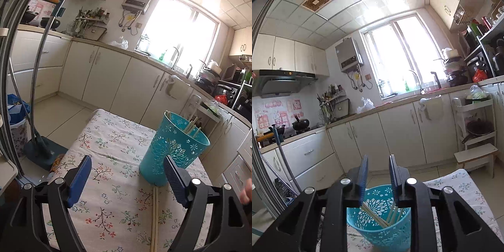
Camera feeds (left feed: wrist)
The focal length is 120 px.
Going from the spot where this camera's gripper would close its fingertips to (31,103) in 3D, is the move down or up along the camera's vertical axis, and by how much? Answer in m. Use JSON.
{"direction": "up", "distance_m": 0.127}

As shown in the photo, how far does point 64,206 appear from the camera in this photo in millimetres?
51

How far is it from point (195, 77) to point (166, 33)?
82.9 cm

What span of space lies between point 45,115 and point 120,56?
3.164 ft

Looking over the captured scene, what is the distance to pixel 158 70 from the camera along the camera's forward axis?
110.4 centimetres

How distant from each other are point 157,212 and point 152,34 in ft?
6.525

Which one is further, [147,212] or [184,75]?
[184,75]

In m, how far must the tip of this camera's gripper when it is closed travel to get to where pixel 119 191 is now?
0.141

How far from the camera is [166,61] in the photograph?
152.8 centimetres

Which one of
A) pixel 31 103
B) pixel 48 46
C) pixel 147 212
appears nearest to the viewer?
pixel 147 212

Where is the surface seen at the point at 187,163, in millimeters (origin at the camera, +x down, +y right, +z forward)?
(82, 134, 228)

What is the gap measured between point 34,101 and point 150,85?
1257 millimetres

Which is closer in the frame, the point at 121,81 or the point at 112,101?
the point at 121,81

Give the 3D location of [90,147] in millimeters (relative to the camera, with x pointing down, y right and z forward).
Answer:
(58, -93, 301)

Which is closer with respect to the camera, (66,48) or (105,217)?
(105,217)

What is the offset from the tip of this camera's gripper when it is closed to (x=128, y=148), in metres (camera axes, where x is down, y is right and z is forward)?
(0.034, 0.008, 0.236)

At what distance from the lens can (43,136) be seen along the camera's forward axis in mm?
749

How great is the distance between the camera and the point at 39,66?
809 millimetres

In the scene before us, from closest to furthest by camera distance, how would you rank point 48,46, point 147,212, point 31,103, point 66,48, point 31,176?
point 147,212
point 31,103
point 31,176
point 48,46
point 66,48

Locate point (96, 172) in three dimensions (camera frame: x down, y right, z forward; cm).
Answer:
(10.2, -6.4, 24.3)

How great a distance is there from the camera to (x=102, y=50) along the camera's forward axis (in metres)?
1.078

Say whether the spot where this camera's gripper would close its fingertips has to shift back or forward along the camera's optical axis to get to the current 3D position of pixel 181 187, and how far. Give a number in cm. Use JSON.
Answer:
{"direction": "back", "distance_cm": 6.0}

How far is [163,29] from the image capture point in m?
1.318

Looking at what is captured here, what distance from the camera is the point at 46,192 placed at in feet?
0.200

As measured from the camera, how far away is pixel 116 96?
1.294 m

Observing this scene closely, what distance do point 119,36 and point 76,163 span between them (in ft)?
6.029

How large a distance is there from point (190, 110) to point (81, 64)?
1.291 m
